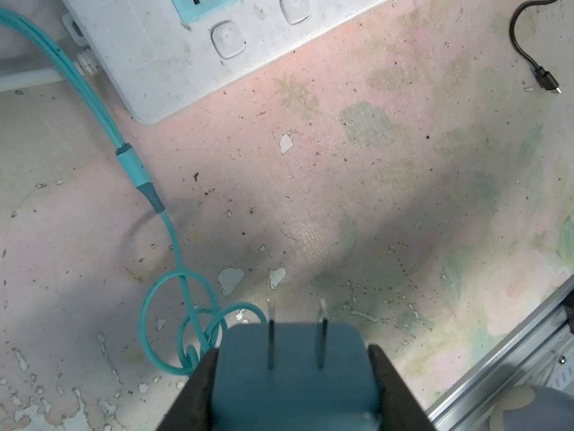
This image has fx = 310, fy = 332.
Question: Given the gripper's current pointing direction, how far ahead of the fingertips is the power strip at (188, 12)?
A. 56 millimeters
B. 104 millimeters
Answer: B

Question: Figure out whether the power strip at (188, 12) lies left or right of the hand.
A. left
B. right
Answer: A

